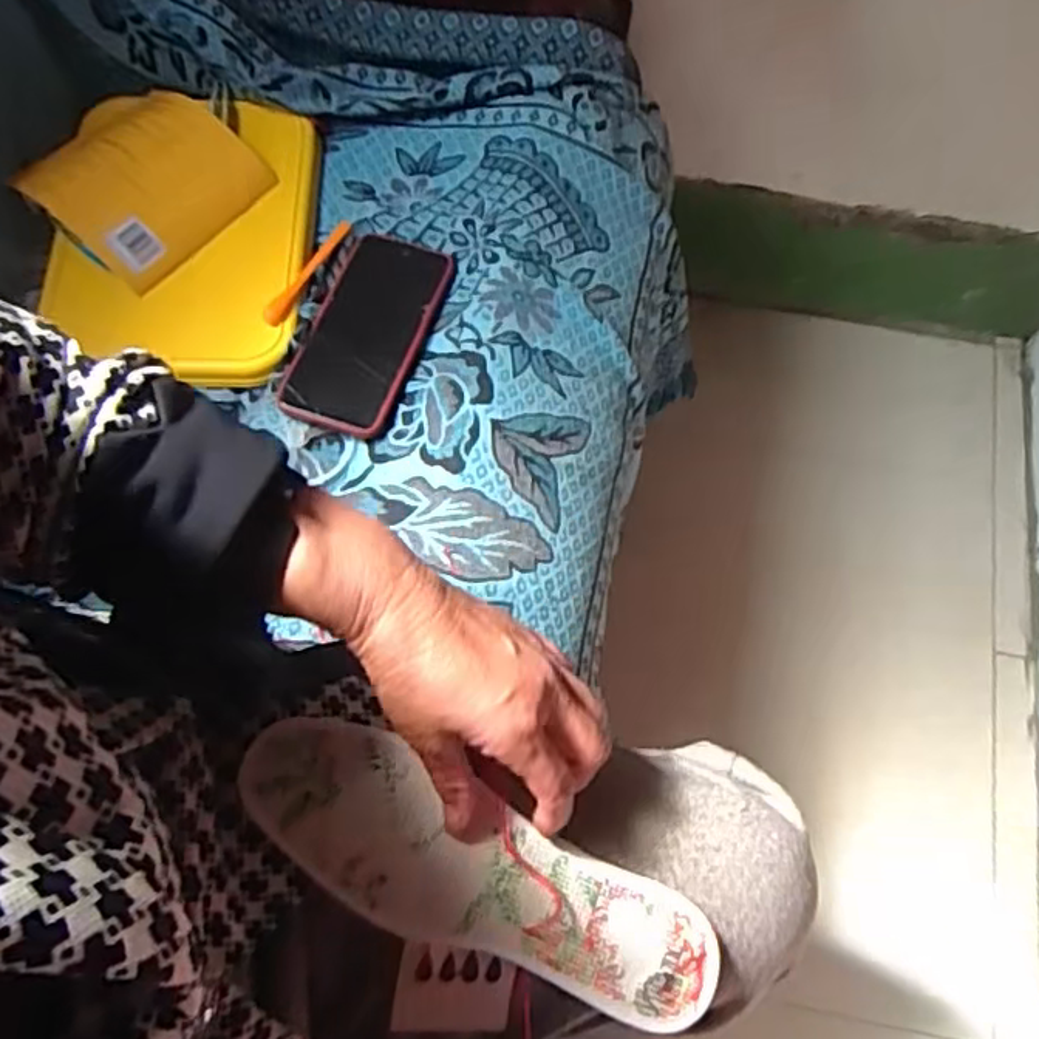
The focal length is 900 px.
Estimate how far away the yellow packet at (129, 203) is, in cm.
66.8
